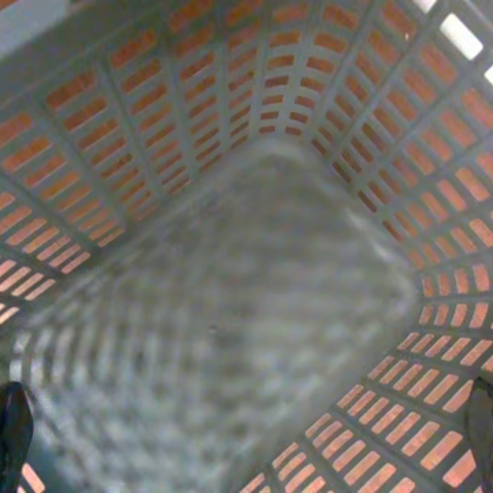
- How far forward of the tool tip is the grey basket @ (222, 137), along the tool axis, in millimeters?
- 310 mm
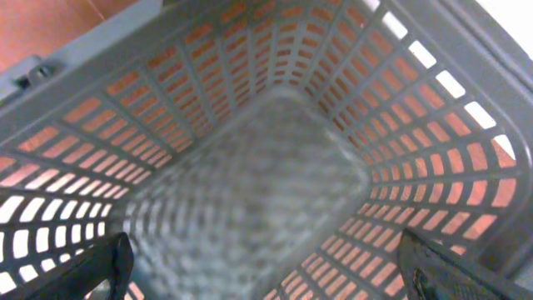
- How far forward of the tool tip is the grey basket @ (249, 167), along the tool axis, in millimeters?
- 290 mm
